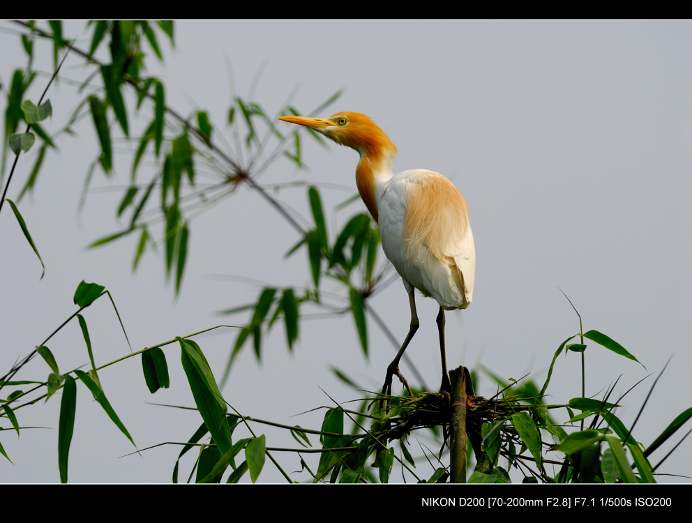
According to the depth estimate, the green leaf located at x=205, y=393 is 89 cm from the camera.
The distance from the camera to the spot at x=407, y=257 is 120 cm.
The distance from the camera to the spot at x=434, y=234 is 119 cm.
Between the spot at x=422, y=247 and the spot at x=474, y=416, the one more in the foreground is the spot at x=474, y=416.
